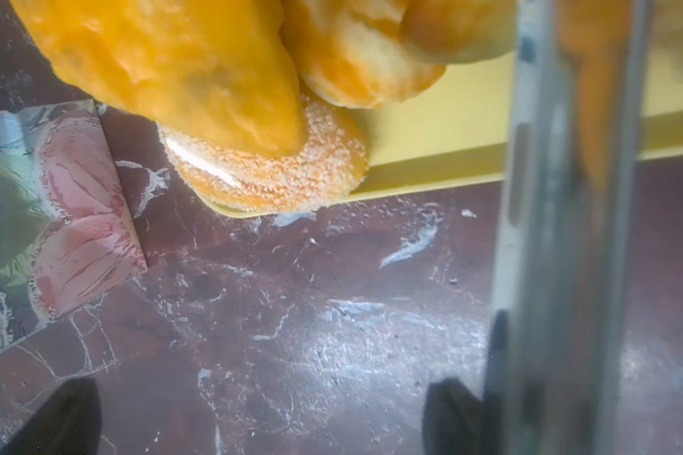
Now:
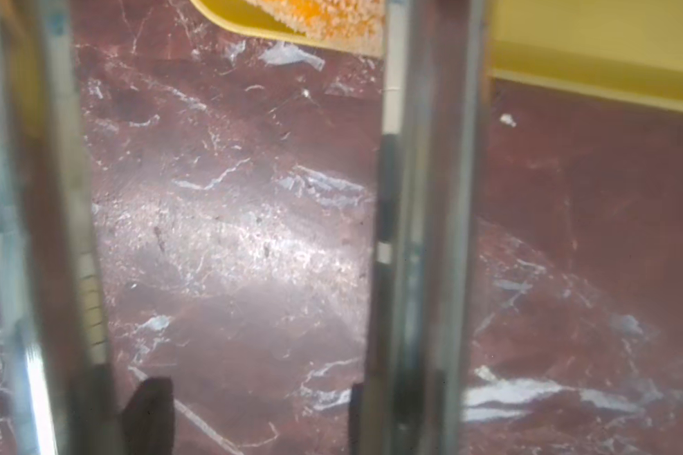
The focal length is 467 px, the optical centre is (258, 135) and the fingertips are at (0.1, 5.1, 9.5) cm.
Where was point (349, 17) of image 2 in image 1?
[285, 195]
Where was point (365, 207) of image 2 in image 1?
[392, 320]
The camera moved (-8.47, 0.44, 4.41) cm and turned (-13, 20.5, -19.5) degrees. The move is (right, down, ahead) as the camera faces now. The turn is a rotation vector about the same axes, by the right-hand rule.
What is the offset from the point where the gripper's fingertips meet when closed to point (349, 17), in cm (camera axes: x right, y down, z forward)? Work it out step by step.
Same point in image 1: (285, 195)
Lens distortion: small
With the camera's turn undone = (285, 195) rotated by (13, -20.5, 19.5) degrees = (112, 66)
Shift in x = 112 − 349 = -237 px
Pixels from centre = 112 − 258 = -146 px
Depth = (focal length × move right − pixels from centre × move ahead) / shift = (467 × (-8.47) − (-146) × 4.41) / (-237) = (-3955.49 − (-643.86)) / (-237) = -3311.63 / (-237) = 14.0 cm
Right of the camera ≈ 2.7 cm
Down from the camera ≈ -3.3 cm
Offset = (right, down, depth) − fingertips = (2.7, -3.3, 14.0) − (0.1, 5.1, 9.5) = (2.6, -8.4, 4.5) cm
Between the fingers? no
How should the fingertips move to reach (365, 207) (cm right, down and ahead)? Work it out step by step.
Same point in image 1: (392, 320)
Lens distortion: small
With the camera's turn undone = (392, 320) rotated by (13, -20.5, 19.5) degrees = (174, 208)
Shift in x = 174 − 365 = -191 px
Pixels from centre = 174 − 258 = -84 px
Depth = (focal length × move right − pixels from centre × move ahead) / shift = (467 × (-8.47) − (-84) × 4.41) / (-191) = (-3955.49 − (-370.44)) / (-191) = -3585.05 / (-191) = 18.8 cm
Right of the camera ≈ 4.3 cm
Down from the camera ≈ 2.7 cm
Offset = (right, down, depth) − fingertips = (4.3, 2.7, 18.8) − (0.1, 5.1, 9.5) = (4.2, -2.4, 9.3) cm
Between the fingers? no
